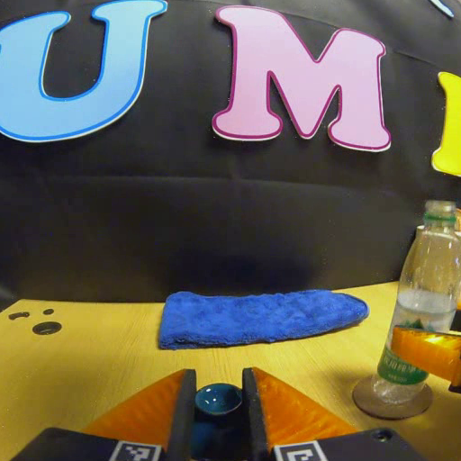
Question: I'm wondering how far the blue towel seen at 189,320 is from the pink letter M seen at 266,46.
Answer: 51.7cm

